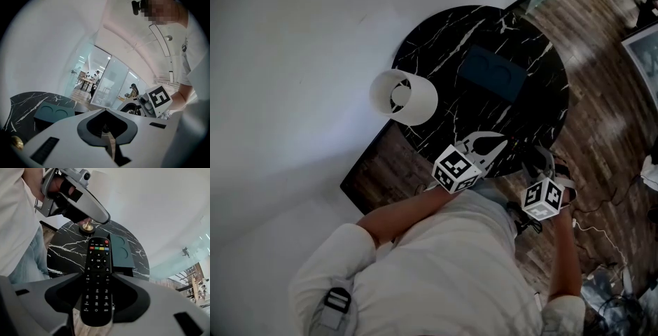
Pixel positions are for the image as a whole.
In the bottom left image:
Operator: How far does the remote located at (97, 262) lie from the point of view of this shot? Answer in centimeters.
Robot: 10.8 cm
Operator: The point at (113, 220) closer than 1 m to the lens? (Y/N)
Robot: Y
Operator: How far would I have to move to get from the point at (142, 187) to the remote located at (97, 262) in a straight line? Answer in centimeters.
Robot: 68.6 cm
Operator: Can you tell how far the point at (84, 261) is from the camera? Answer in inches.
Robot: 14.2 in
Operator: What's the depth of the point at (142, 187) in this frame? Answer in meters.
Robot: 0.358 m
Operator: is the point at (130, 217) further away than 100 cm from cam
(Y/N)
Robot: N
